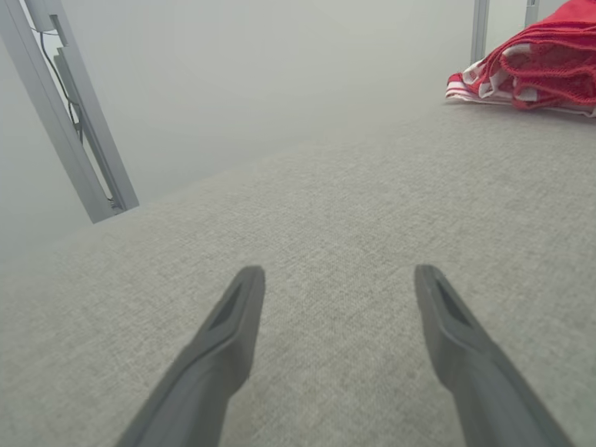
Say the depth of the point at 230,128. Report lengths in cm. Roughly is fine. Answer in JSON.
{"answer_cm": 66}
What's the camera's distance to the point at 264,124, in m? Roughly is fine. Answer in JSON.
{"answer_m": 0.70}
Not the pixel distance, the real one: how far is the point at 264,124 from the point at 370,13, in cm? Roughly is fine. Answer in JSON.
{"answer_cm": 33}
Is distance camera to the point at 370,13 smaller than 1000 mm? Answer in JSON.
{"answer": true}
